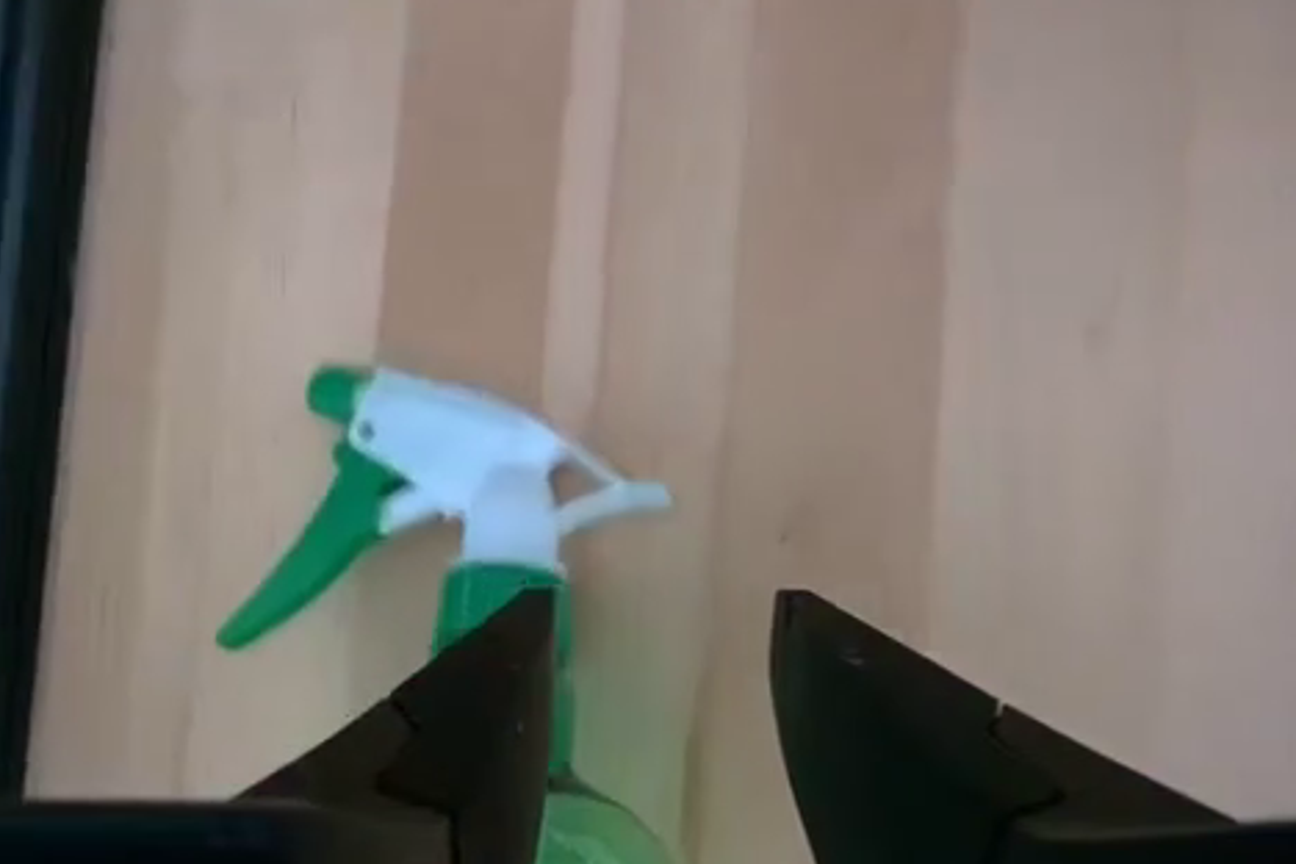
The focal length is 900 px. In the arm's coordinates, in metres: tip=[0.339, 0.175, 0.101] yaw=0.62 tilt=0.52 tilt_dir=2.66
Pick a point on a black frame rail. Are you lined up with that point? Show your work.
Black frame rail: at (15, 380)
Going straight down, the gripper lands at: (740, 601)
Gap right in the picture ≈ -0.202 m
Gap up in the picture ≈ 0.062 m
Picture right, in the arm's axes = (cos(yaw), sin(yaw)) = (cos(0.62), sin(0.62)) = (0.814, 0.581)
Picture up, in the arm's axes = (-sin(yaw), cos(yaw)) = (-0.581, 0.814)
Move = gap right · picture right + gap up · picture up = -0.202 · (0.814, 0.581) + 0.062 · (-0.581, 0.814) = (-0.200, -0.067) m
New position = tip + move = (0.339, 0.175) + (-0.200, -0.067) = (0.139, 0.108) m
Distance to move = √((-0.200)² + (-0.067)²) = 0.211 m
Lined up (within 0.02 m)? 0.211 ≥ 0.02, so no
